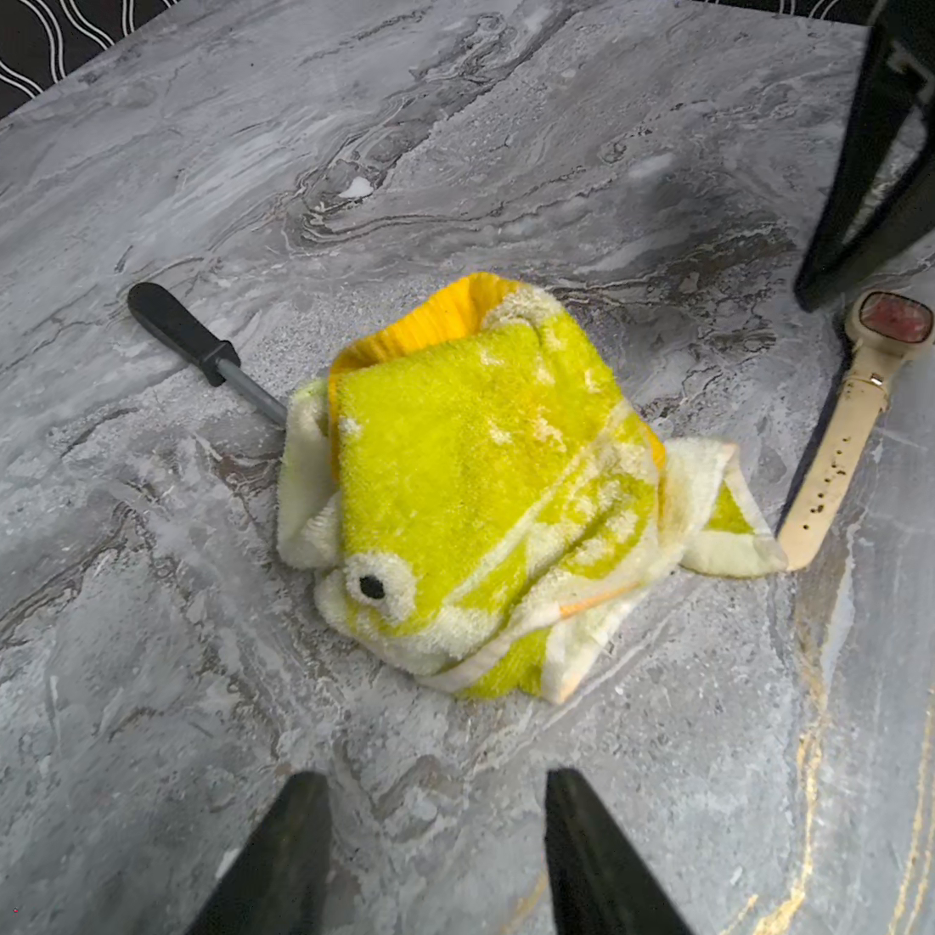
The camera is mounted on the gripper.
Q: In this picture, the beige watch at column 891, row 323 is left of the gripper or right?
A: The beige watch at column 891, row 323? right.
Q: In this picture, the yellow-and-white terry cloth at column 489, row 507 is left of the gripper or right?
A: The yellow-and-white terry cloth at column 489, row 507? right.
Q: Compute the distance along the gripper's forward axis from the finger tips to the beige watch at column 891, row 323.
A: The beige watch at column 891, row 323 is 0.195 m ahead.
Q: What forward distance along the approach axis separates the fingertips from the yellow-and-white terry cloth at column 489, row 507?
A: Close to 0.086 m.
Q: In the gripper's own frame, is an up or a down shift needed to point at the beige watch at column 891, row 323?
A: Move the gripper up.
